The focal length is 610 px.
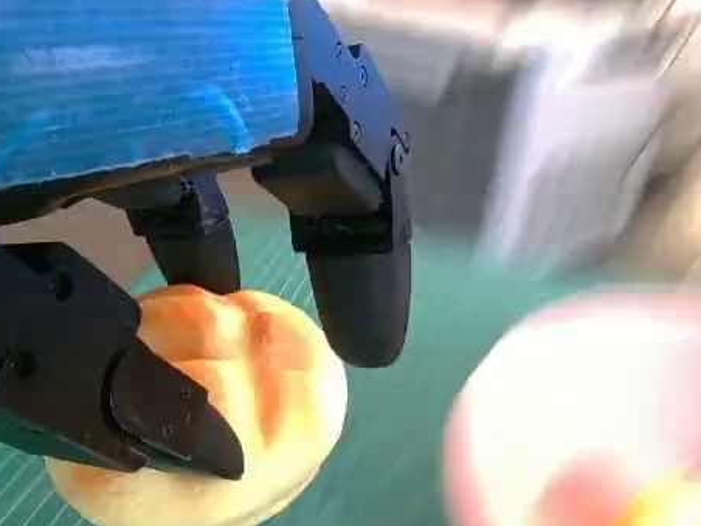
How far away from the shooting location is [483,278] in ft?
1.517

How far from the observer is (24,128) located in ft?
0.170

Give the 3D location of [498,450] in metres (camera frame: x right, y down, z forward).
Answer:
(0.054, 0.069, 0.229)

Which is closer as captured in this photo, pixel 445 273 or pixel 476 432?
pixel 476 432

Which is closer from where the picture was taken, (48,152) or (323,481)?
(48,152)

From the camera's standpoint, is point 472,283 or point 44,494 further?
point 472,283

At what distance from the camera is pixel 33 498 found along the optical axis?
25.1cm

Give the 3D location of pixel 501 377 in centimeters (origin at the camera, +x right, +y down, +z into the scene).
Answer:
(5.5, 4.2, 23.0)

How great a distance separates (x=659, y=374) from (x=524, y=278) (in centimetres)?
20.0

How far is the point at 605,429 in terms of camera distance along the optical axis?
0.885 feet

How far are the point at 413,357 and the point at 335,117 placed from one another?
10.84 inches

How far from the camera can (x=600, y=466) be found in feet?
0.879

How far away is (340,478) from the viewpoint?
284 mm

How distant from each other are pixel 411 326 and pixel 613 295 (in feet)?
0.542

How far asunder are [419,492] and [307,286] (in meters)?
0.181

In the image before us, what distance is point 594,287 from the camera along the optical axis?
0.466 meters

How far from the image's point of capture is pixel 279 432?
0.133 meters
